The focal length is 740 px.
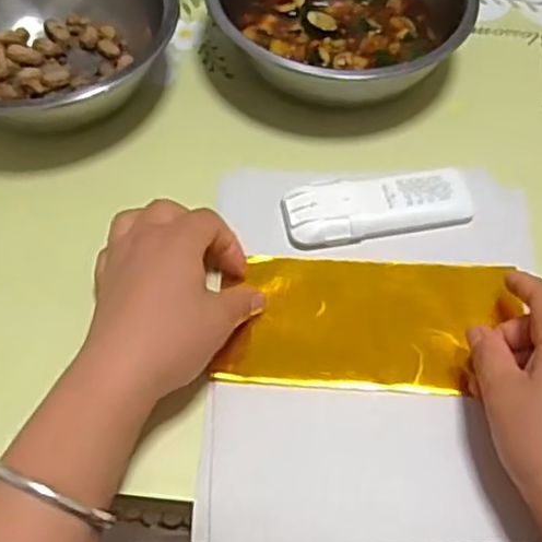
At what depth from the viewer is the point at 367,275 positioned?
46.9 centimetres

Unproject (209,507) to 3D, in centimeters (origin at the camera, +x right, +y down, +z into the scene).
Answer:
(-3.1, 12.1, 39.9)

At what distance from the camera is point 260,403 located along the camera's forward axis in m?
0.420

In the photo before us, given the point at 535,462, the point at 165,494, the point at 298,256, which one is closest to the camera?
the point at 535,462

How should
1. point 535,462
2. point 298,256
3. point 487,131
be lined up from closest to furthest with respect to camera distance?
point 535,462, point 298,256, point 487,131

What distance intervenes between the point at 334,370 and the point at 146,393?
0.114 metres

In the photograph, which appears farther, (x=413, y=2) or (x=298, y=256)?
(x=413, y=2)

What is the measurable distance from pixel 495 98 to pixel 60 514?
1.393 ft

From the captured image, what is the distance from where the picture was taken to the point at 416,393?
1.380ft

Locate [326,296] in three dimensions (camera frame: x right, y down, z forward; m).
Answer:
(0.035, 0.016, 0.461)

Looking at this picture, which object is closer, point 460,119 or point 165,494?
point 165,494

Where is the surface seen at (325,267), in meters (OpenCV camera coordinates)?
(0.035, -0.003, 0.473)

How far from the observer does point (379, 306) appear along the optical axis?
45.8cm

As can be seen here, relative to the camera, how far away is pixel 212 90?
564mm

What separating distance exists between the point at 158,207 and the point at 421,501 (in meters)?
0.221

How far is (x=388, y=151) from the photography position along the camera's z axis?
554mm

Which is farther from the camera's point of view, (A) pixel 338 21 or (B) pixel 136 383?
(A) pixel 338 21

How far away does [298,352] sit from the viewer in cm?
44.2

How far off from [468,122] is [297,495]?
1.026ft

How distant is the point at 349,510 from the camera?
402mm

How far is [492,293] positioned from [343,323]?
3.82 inches

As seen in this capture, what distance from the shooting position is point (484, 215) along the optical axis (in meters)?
0.491

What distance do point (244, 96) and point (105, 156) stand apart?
0.390ft
